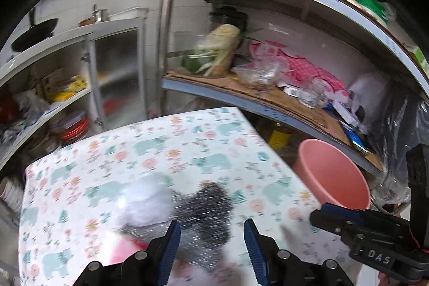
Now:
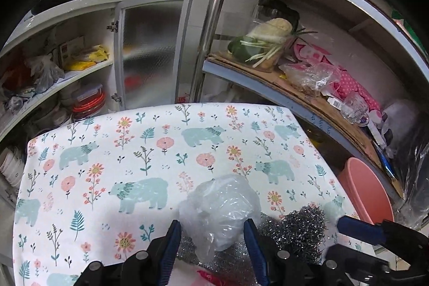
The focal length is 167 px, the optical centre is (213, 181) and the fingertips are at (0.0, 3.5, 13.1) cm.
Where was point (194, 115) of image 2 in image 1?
[145, 130]
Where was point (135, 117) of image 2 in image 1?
[101, 140]
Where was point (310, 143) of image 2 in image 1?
[254, 133]
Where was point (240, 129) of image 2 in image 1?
[182, 134]
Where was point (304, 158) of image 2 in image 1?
[244, 148]
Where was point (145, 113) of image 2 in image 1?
[108, 135]
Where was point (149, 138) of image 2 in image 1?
[110, 154]
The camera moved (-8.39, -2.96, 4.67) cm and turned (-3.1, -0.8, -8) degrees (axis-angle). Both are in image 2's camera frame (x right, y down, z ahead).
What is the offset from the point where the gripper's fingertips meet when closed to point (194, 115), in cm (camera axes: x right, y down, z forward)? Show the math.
Match in image 1: (145, 130)
Lens distortion: too large to triangulate
Estimated depth ~ 24.4 cm
Right of the camera ~ -2.9 cm
Down from the camera ~ -10.3 cm
From the fingertips = (right, down, depth) - fingertips = (-2.9, -10.3, 24.4) - (0.0, 3.5, 13.1) = (-2.9, -13.8, 11.3) cm
Is that point where the fingertips would close? no
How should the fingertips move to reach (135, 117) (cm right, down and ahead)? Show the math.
Match in image 1: (101, 140)
Lens distortion: too large to triangulate
Estimated depth ~ 21.3 cm
Right of the camera ~ -11.4 cm
Down from the camera ~ -9.4 cm
From the fingertips = (right, down, depth) - fingertips = (-11.4, -9.4, 21.3) - (0.0, 3.5, 13.1) = (-11.4, -12.9, 8.2) cm
Is that point where the fingertips would close? no
